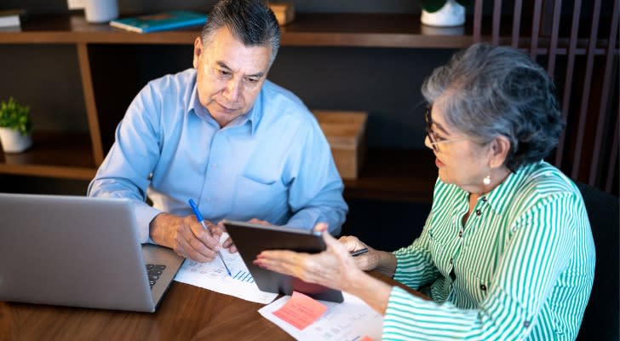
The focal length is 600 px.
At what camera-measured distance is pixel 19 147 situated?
2777 mm

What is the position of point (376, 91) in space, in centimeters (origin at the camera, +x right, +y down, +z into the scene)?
(29, -35, 267)

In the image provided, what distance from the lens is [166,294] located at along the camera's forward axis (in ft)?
4.66

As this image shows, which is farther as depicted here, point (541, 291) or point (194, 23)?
point (194, 23)

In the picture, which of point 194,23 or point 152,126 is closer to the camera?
point 152,126

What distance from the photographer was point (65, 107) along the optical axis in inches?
118

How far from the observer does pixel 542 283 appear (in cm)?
117

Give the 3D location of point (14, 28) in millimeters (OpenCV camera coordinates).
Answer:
(-1237, -595, 2508)

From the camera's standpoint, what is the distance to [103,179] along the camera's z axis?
190 centimetres

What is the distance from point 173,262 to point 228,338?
348 mm

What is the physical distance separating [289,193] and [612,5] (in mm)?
1446

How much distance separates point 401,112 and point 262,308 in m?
1.53

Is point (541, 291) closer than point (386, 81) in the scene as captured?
Yes

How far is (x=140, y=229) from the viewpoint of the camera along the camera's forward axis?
5.40ft

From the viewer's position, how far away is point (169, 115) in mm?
1937

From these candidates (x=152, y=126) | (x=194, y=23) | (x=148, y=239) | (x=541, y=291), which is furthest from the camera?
(x=194, y=23)

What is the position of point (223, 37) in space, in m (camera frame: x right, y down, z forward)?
(-0.24, -0.38, 1.69)

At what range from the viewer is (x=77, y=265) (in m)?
1.28

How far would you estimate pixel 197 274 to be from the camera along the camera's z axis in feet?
4.93

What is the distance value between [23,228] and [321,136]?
3.24 feet

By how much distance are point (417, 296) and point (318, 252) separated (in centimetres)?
30

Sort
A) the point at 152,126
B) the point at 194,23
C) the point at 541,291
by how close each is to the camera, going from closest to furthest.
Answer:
the point at 541,291 → the point at 152,126 → the point at 194,23

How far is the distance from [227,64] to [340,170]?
90 centimetres
